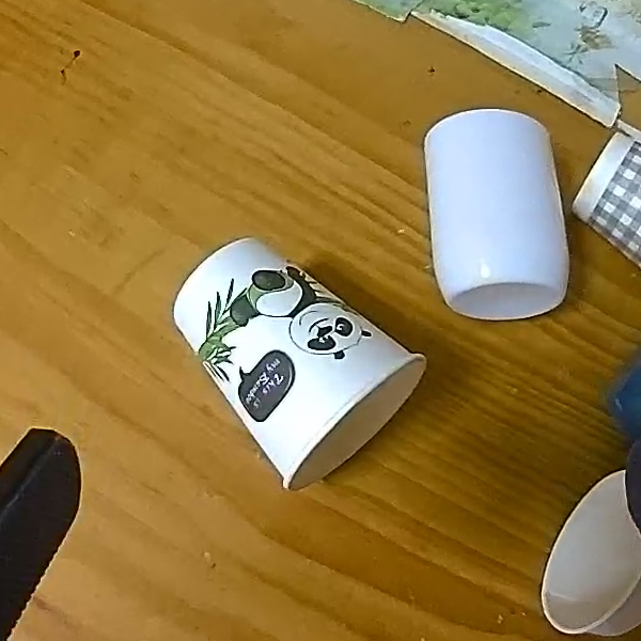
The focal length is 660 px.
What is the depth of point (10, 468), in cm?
9.1
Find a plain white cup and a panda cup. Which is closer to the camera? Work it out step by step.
Plain white cup: at (496, 214), depth ≈ 28.5 cm
Panda cup: at (306, 373), depth ≈ 22.2 cm
Comparison: 22.2 < 28.5
Closer to the camera: panda cup
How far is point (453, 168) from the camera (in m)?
0.302
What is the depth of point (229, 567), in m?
0.243
